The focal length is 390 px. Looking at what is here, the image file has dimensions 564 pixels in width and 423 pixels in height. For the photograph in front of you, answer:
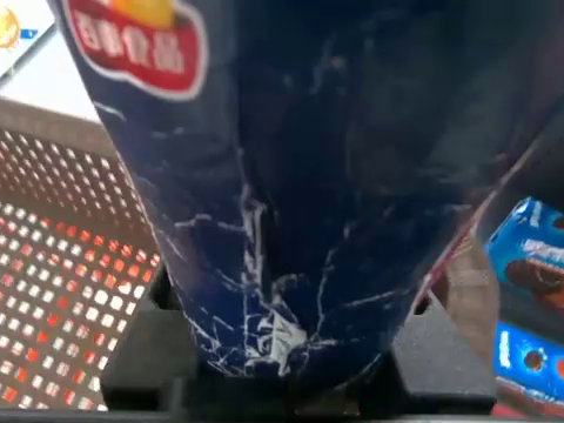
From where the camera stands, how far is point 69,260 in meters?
0.251

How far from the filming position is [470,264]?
0.177 metres

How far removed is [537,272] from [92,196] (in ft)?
1.605

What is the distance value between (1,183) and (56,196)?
47mm

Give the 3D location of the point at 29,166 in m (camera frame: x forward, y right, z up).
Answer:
(0.222, -0.150, 0.027)

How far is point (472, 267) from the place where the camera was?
177mm

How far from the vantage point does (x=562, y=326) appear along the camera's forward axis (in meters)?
0.485

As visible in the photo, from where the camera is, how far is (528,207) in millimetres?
511

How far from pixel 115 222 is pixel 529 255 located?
1.526 ft

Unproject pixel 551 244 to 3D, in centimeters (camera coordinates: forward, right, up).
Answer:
(48.7, 31.0, -3.9)

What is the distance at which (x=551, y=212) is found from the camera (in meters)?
0.505

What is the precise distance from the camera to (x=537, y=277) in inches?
19.12

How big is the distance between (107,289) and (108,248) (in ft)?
0.090

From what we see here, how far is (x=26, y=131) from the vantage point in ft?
0.661

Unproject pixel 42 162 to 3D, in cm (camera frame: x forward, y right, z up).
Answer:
(21.6, -13.8, 2.8)

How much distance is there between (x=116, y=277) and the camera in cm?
24.3
